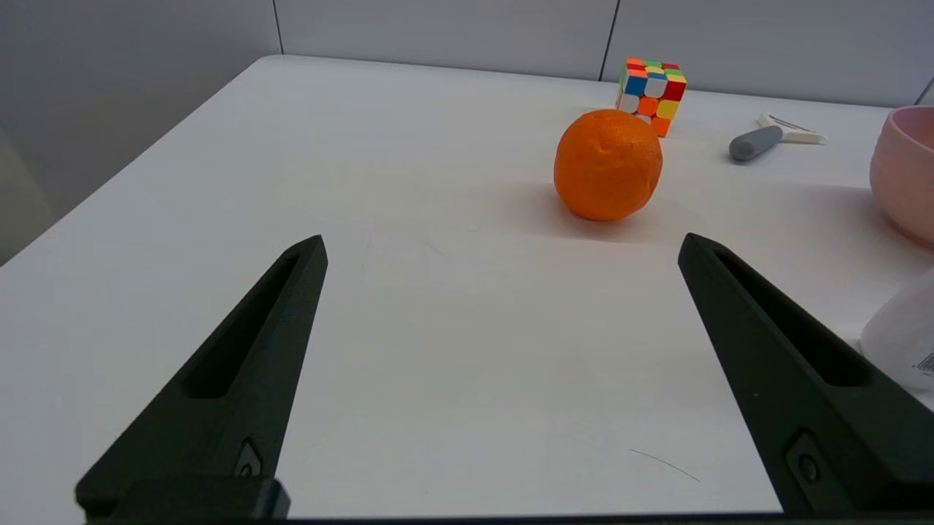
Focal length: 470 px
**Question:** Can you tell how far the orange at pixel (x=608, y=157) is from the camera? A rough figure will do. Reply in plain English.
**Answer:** That's 31 cm.

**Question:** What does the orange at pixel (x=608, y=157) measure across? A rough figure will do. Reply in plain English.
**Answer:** Around 7 cm across.

